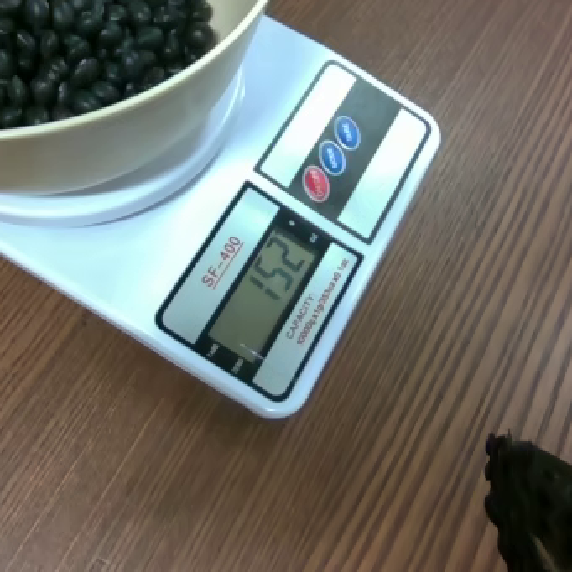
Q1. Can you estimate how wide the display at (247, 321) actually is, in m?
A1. I'd say 0.020m.

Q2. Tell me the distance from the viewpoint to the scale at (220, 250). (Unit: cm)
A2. Around 20.8cm.

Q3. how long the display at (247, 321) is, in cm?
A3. close to 5.0cm

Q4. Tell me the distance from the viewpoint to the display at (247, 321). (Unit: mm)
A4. I'd say 203mm.

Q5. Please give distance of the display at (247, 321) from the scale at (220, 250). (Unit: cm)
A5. Close to 2.9cm.

